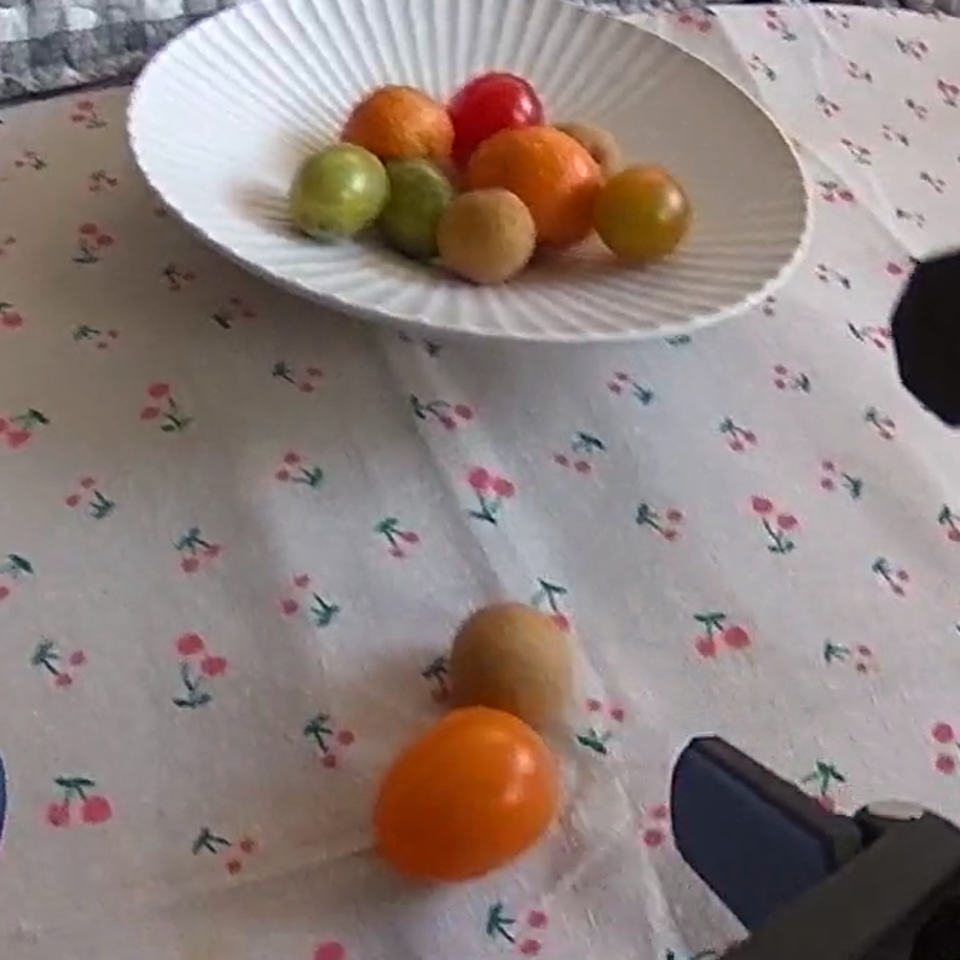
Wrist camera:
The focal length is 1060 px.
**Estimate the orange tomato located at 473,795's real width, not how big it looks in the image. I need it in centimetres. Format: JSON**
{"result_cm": 3.8}

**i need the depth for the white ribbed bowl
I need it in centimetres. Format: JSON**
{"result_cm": 34.8}

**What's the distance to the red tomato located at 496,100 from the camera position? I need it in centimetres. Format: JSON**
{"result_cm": 33.0}

